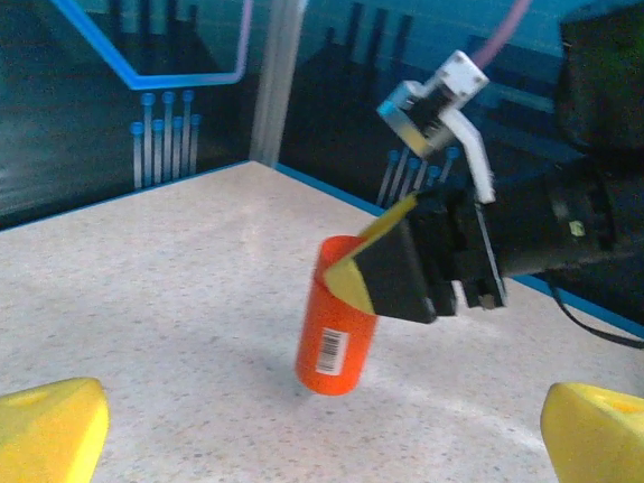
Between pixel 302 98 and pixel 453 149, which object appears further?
pixel 302 98

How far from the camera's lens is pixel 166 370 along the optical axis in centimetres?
37.0

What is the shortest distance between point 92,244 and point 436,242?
0.424 meters

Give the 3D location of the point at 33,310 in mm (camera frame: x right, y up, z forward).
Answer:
(-267, -64, 395)

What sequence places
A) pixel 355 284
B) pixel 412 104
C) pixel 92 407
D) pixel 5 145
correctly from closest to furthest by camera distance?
pixel 92 407
pixel 412 104
pixel 355 284
pixel 5 145

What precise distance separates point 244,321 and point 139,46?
391mm

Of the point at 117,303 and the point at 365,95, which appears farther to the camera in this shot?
the point at 365,95

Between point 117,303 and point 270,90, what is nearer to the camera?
point 117,303

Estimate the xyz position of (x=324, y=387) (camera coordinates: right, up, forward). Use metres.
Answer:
(0.002, -0.108, 0.322)

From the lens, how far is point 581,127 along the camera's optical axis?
20.9 centimetres

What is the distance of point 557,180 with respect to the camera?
22.4cm

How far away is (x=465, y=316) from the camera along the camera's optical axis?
0.535 m

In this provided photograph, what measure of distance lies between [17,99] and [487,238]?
1.667ft

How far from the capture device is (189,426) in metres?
0.330

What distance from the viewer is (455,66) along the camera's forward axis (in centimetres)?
21.3

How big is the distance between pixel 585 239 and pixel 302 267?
0.371 m

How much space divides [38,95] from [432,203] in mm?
480

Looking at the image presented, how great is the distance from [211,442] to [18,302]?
9.25 inches

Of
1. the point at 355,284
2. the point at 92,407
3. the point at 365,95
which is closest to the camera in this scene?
the point at 92,407

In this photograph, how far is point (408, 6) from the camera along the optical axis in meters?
0.655

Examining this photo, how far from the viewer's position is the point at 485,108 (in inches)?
25.24

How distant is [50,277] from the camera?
17.24 inches

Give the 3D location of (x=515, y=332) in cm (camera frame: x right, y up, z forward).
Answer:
(23.4, -11.0, 52.6)
